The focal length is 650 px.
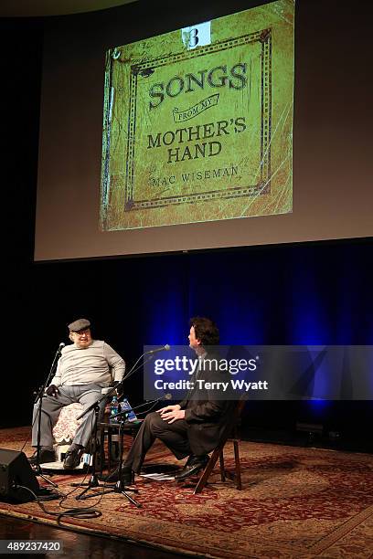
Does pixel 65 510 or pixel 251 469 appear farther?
pixel 251 469

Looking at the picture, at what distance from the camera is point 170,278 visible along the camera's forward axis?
7.49 m

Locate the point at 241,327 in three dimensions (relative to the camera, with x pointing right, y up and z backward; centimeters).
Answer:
(59, -51, -698)

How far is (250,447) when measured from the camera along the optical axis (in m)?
6.00

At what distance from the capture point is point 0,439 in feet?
20.4

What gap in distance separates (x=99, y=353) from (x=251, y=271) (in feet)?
7.45

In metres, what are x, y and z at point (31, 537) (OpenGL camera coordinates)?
(-0.77, -1.28, -3.25)

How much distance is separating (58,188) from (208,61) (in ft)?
6.16

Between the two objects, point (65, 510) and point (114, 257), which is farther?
point (114, 257)

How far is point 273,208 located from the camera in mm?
5059

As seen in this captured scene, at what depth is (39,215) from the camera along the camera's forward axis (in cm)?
638

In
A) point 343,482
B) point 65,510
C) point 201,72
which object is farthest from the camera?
point 201,72

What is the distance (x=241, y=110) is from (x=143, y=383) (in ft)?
11.9

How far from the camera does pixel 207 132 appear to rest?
5430 mm

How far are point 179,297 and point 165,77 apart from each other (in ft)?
8.50

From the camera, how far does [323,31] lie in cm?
496

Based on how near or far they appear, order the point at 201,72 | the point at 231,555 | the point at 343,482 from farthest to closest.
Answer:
1. the point at 201,72
2. the point at 343,482
3. the point at 231,555

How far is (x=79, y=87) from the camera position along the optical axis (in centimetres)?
623

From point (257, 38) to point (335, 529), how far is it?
148 inches

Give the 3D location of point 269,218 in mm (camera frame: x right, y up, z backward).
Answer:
(642, 472, -5078)

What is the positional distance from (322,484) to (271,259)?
9.39ft

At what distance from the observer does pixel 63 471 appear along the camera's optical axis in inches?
188

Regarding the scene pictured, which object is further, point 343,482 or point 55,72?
point 55,72
